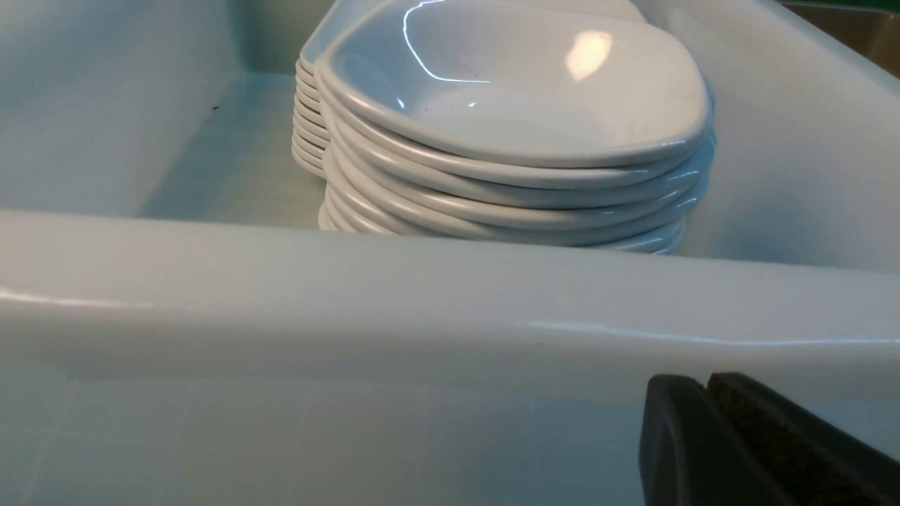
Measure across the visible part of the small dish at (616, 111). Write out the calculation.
Real span ≈ 12.3 cm
Opposite edges: (321, 57), (709, 111)
Span in the image = √((709 - 321)² + (111 - 57)²) = 392 px
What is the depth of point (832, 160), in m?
0.273
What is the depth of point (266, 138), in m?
0.489
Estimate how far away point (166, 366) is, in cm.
13.0
